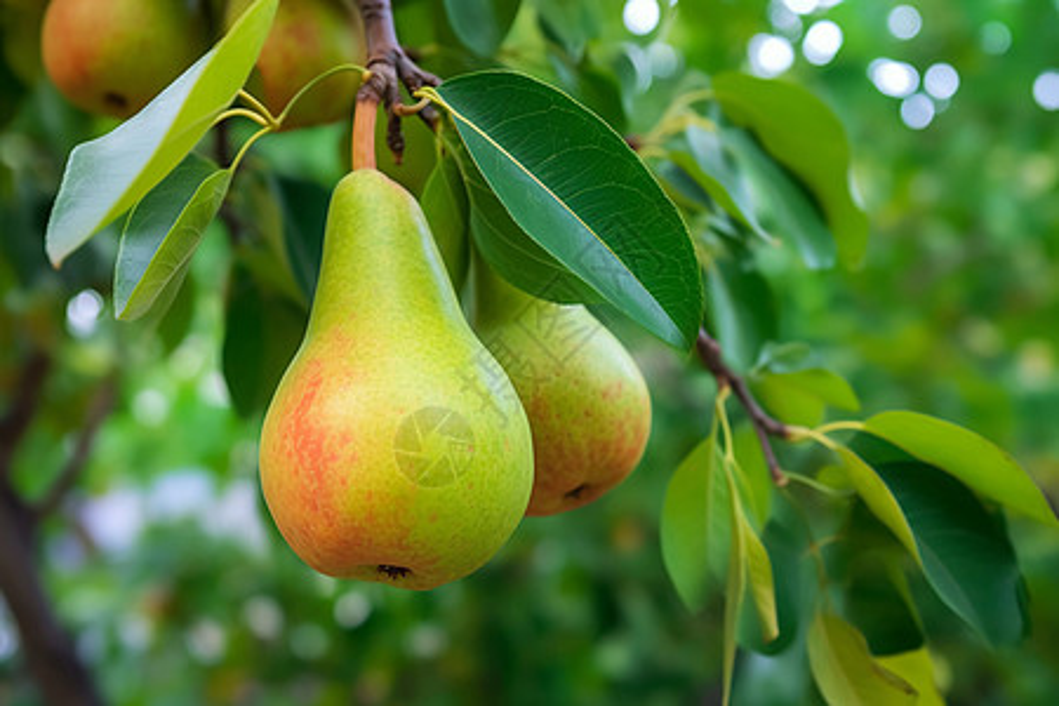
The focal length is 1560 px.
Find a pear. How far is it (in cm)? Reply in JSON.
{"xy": [391, 410], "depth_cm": 38.6}
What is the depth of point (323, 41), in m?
0.51
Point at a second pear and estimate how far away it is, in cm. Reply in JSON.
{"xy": [565, 391], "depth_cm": 45.2}
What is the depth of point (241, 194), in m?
0.64
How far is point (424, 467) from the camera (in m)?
0.38
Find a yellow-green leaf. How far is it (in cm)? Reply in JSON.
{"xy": [878, 497], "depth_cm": 48.6}
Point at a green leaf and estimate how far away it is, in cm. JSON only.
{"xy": [582, 196], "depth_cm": 42.2}
